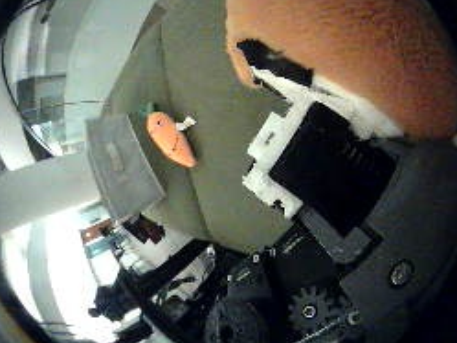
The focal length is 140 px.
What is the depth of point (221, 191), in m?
0.29
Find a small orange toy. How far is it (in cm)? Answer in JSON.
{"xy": [169, 140], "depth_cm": 26.8}
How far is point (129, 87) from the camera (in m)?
0.43
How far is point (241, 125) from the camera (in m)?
0.23
